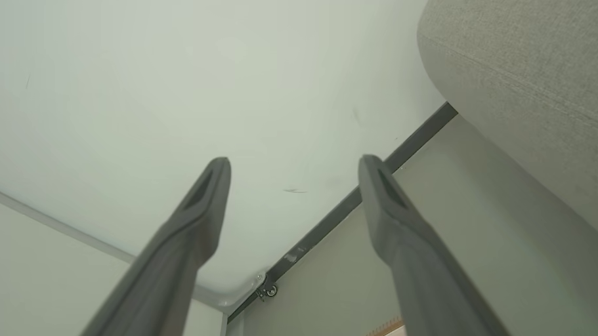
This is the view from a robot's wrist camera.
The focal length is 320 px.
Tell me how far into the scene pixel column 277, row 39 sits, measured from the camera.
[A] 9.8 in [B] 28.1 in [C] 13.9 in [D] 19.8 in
B
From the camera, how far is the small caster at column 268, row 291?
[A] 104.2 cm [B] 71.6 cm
A
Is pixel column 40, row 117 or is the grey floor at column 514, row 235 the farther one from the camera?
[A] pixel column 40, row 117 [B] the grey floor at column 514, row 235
A
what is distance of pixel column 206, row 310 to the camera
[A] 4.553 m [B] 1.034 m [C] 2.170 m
B
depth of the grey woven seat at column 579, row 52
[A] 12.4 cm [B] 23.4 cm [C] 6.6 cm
B
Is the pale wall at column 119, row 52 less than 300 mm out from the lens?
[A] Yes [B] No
B
